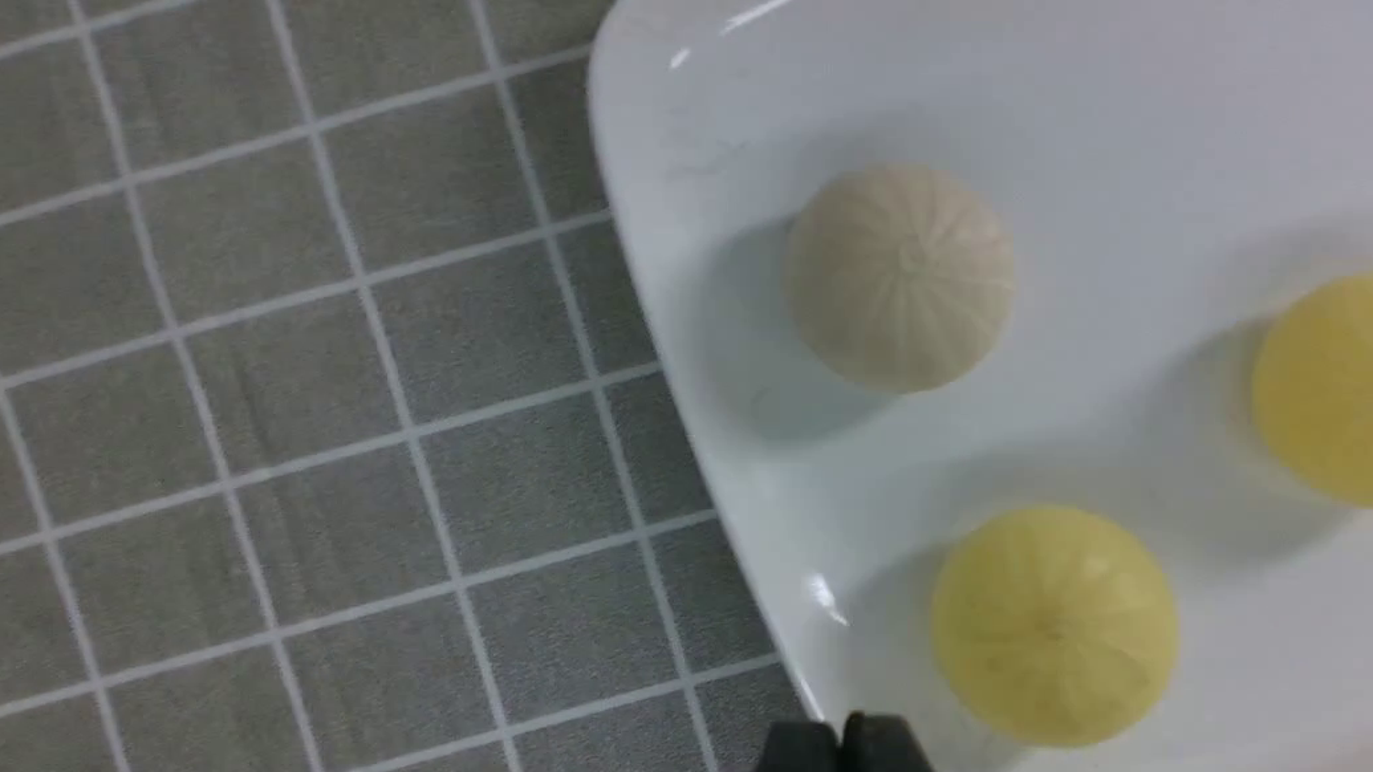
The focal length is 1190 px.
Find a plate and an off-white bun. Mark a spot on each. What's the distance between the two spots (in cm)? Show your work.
Plate: pixel (1231, 150), depth ≈ 30.2 cm
Off-white bun: pixel (901, 260), depth ≈ 26.1 cm
Offset across the image ≈ 9.4 cm
Depth offset = 30.2 - 26.1 = 4.1 cm
Total distance = √(offset across the image² + depth offset²) = √(9.4² + 4.1²) = 10.3 cm
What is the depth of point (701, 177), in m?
0.292
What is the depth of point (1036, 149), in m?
0.301
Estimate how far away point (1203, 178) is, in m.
0.302
